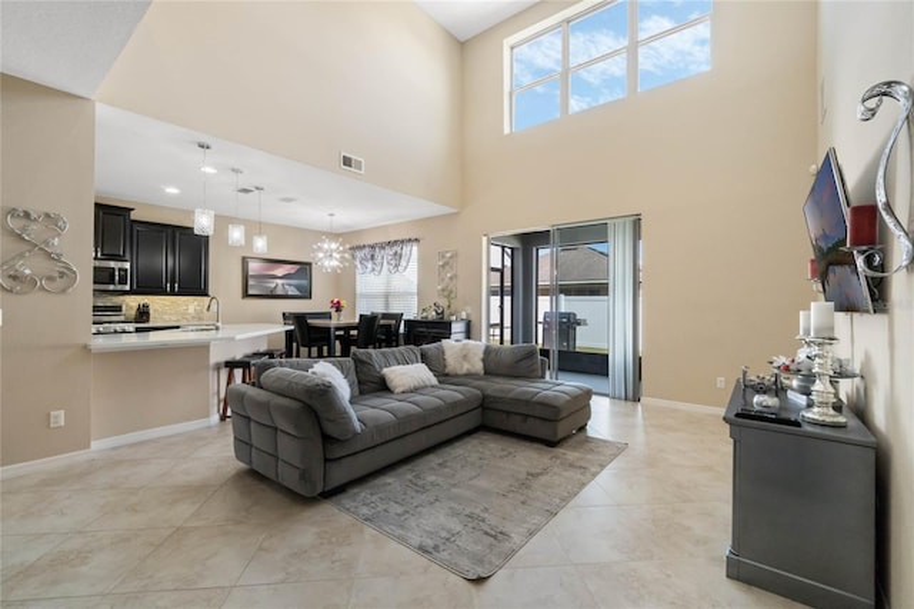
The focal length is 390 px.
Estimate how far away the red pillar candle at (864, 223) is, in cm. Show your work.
Edge pixels: (863, 204), (863, 247)
True size ~ 16.3 cm
Size in the image = 247 - 204 = 43 px
Depth = focal length * true size / size in the image = 390 * 16.3 / 43 = 147.8 cm
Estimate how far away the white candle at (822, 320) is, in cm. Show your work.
Edge pixels: (822, 301), (822, 338)
True size ~ 18.9 cm
Size in the image = 338 - 301 = 37 px
Depth = focal length * true size / size in the image = 390 * 18.9 / 37 = 199.2 cm
